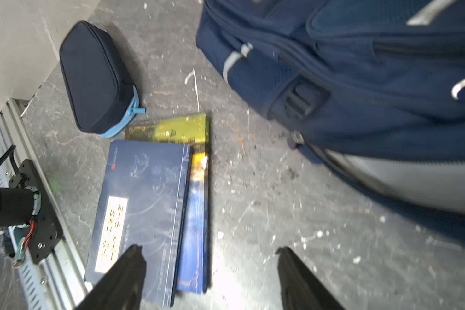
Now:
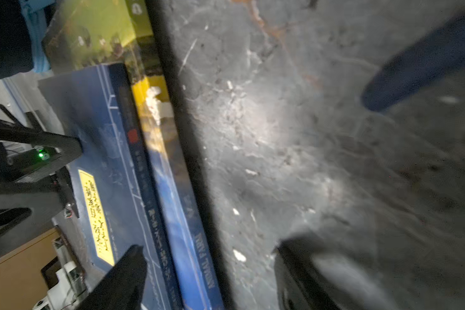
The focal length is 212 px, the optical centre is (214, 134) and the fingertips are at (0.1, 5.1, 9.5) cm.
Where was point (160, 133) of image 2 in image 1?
[203, 173]
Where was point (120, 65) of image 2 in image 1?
[192, 147]
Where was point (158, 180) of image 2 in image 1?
[190, 195]
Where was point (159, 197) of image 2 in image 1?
[188, 204]
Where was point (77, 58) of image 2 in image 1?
[157, 138]
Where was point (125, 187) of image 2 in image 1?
[172, 196]
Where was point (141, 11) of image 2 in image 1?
[206, 134]
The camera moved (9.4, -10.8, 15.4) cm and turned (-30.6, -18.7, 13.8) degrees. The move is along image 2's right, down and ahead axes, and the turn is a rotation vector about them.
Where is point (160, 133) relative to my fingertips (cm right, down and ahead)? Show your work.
Match in image 1: (203, 173)
Lens distortion: small
With the camera's turn undone = (203, 173) rotated by (30.6, 18.7, -13.8) degrees = (272, 48)
Shift in x = 272 - 160 = 112 px
Pixels from centre = 272 - 214 = 58 px
Depth = (focal length · move right - pixels from centre · move ahead) / shift = (212 · 9.4 - 58 · 15.4) / 112 = (1992.8 - 893.2) / 112 = 1099.6 / 112 = 9.8 cm
Right of the camera = (x - centre x) · depth / focal length = (160 - 214) · 9.8 / 212 = -2.5 cm
Down from the camera = (y - centre y) · depth / focal length = (133 - 134) · 9.8 / 212 = 0.0 cm
Offset = (right, down, depth) - fingertips = (-2.5, 0.0, 9.8) - (0.1, 5.1, 9.5) = (-2.6, -5.1, 0.3) cm
Would the fingertips close on that exact spot? no
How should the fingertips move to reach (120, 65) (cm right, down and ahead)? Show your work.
Match in image 1: (192, 147)
Lens distortion: small
With the camera's turn undone = (192, 147) rotated by (30.6, 18.7, -13.8) degrees = (254, 21)
Shift in x = 254 - 120 = 134 px
Pixels from centre = 254 - 214 = 40 px
Depth = (focal length · move right - pixels from centre · move ahead) / shift = (212 · 9.4 - 40 · 15.4) / 134 = (1992.8 - 616) / 134 = 1376.8 / 134 = 10.3 cm
Right of the camera ≈ -4.5 cm
Down from the camera ≈ -3.1 cm
Offset = (right, down, depth) - fingertips = (-4.5, -3.1, 10.3) - (0.1, 5.1, 9.5) = (-4.6, -8.2, 0.8) cm
Would the fingertips close on that exact spot? no
